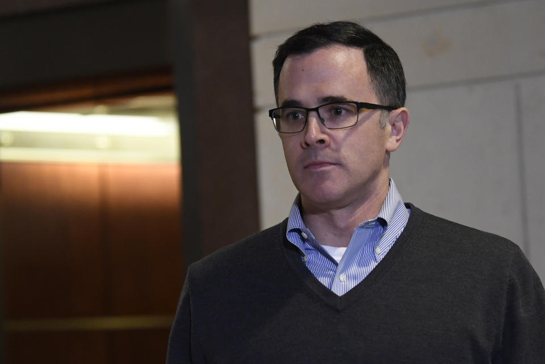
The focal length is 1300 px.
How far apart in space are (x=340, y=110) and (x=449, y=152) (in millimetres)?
2366

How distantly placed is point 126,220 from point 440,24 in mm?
4505

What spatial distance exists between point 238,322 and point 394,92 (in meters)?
0.78

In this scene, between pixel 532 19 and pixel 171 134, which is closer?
pixel 532 19

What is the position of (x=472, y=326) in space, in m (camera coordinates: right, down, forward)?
(0.43, 0.31, 2.79)

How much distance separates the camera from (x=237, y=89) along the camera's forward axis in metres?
6.01

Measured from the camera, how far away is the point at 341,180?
3.11 m

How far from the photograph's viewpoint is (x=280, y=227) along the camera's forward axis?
3.32 metres

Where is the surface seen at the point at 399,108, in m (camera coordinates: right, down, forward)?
(0.33, -0.19, 3.38)

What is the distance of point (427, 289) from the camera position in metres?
2.90

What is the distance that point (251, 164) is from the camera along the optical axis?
5988 mm

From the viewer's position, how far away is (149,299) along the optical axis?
9469 mm

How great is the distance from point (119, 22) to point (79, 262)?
3101mm

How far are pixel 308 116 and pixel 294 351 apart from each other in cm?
59

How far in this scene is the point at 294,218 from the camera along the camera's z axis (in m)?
3.24

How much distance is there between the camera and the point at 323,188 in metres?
3.08

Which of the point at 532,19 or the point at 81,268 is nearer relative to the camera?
the point at 532,19

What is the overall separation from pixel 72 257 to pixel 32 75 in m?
2.63

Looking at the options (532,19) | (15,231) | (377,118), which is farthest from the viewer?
(15,231)

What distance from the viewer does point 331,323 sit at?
2.83 m

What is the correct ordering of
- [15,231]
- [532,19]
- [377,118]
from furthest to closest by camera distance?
[15,231] → [532,19] → [377,118]

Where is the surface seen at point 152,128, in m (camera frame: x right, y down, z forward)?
(-0.89, -0.40, 9.64)
